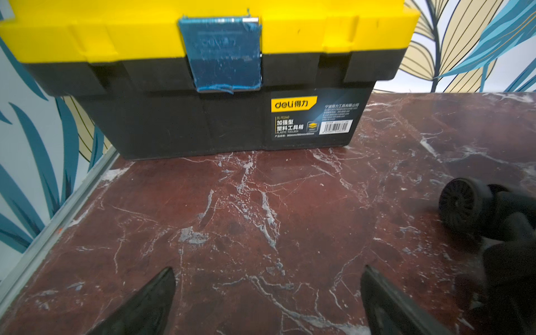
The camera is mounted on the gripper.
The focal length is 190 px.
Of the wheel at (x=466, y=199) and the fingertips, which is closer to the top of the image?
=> The wheel at (x=466, y=199).
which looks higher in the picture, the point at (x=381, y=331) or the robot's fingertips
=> The robot's fingertips.
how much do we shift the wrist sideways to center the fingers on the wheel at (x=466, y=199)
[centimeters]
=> Right 19.2 cm.
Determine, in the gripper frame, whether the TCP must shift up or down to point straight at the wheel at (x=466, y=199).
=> Down.
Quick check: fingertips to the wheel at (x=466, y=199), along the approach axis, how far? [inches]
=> Around 3.4 in.
